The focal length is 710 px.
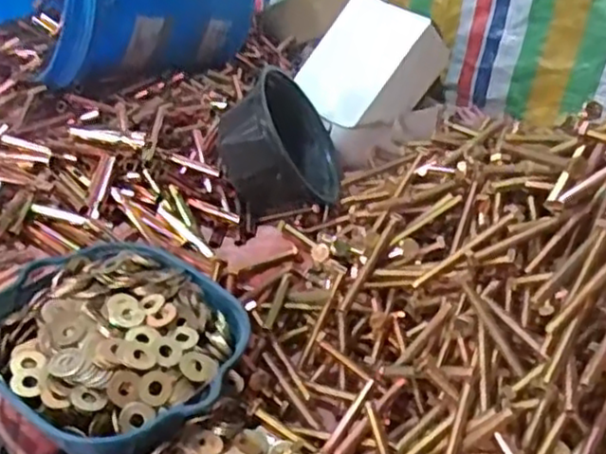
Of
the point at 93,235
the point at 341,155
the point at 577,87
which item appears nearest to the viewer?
the point at 93,235

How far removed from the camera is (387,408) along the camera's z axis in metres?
0.575

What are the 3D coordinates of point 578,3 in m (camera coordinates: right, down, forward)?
(0.367, -0.299, 0.950)

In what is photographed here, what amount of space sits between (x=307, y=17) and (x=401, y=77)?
288 millimetres

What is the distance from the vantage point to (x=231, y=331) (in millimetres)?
579

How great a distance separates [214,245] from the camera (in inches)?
30.10

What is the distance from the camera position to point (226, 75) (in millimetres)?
962

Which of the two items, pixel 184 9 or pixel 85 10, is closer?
pixel 85 10

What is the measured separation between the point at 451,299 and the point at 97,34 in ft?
1.682

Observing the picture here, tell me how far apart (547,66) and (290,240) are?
1.618 ft

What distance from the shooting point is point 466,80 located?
111.2cm

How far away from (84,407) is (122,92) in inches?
20.26

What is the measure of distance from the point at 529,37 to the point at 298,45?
34.3 cm

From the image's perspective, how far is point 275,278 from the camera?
71.9 cm

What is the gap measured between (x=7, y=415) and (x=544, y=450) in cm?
40.3

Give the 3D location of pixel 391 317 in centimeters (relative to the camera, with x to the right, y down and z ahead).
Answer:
(7.8, 8.0, 62.8)

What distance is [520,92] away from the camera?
1069 mm

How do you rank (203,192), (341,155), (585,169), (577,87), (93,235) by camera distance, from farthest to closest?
1. (577,87)
2. (341,155)
3. (203,192)
4. (93,235)
5. (585,169)

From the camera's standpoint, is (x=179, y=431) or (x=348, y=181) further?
(x=348, y=181)

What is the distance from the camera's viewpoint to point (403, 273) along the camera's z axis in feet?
2.120

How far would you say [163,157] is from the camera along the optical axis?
2.634 feet

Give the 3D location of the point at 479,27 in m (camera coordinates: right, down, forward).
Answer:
(0.263, -0.298, 1.061)

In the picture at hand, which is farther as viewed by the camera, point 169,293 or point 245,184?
point 245,184
